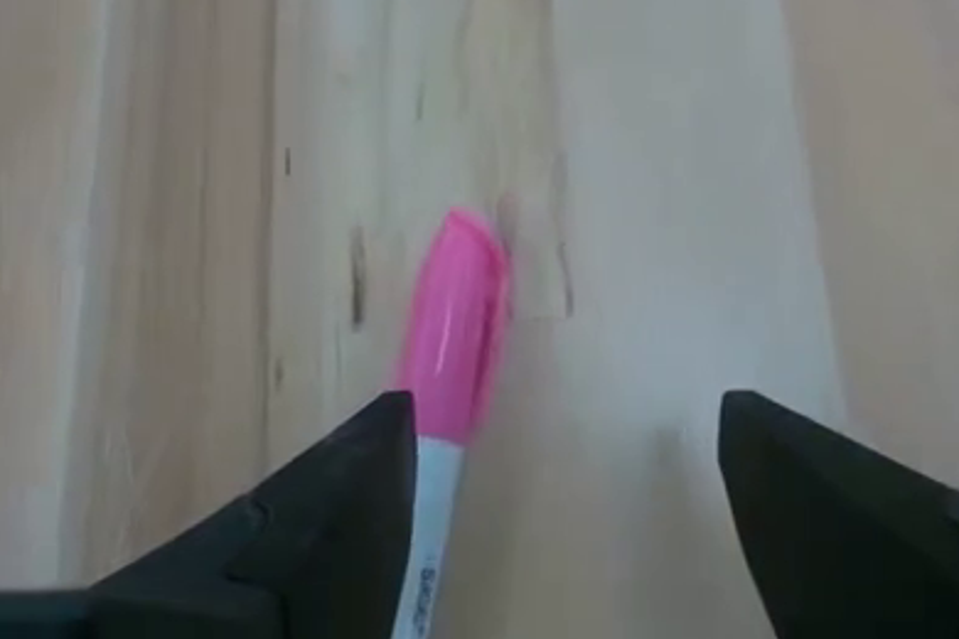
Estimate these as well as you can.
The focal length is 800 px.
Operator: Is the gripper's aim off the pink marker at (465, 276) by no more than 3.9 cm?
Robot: yep
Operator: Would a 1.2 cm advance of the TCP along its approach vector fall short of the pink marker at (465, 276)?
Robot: yep
